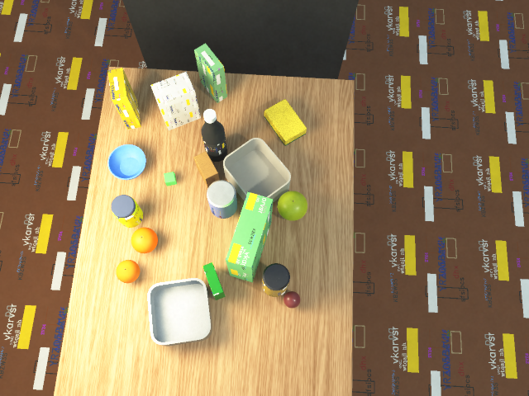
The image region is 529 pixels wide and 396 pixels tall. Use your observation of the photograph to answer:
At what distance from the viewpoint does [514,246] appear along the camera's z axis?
2163 millimetres

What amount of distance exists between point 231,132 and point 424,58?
4.173ft

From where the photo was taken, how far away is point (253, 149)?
1.522 m

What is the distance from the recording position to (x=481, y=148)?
2.292 metres

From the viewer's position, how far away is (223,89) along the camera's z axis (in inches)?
60.21

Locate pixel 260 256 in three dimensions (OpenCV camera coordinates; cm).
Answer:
(-1.0, 15.3, 142.8)

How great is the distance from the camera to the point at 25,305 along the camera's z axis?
6.798ft

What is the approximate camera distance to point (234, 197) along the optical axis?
54.07 inches

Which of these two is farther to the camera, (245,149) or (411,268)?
(411,268)

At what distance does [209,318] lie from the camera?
1.331 meters

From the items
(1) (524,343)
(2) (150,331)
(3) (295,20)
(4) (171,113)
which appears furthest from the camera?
(1) (524,343)

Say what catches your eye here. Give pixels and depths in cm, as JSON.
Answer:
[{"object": "bin", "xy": [179, 312], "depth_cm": 138.7}, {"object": "sponge", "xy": [285, 122], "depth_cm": 151.8}]

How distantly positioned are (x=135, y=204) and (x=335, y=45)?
3.144 feet

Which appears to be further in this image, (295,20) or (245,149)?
(295,20)

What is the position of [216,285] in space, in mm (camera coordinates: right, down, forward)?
(-118, 215, 1328)

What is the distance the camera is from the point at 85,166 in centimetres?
225.1

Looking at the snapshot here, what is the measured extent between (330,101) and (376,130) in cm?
78.7

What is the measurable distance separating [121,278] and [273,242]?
40.1cm
